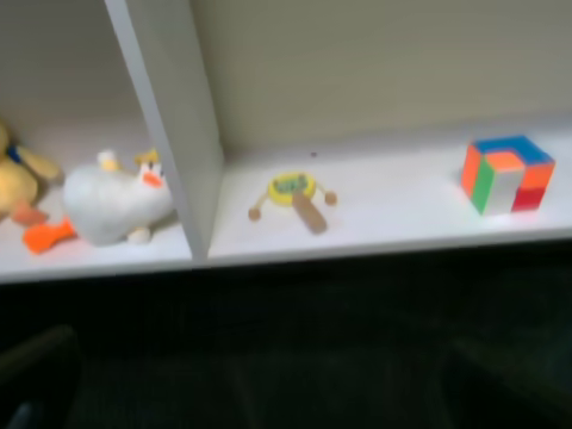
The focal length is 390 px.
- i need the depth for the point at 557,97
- Approximately 49.0 centimeters.
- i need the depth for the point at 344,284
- Approximately 43.9 centimeters.
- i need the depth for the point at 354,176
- Approximately 43.6 centimeters.
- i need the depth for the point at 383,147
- Approximately 47.6 centimeters.
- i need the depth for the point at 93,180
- Approximately 35.1 centimeters.
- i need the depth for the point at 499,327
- Approximately 38.3 centimeters.
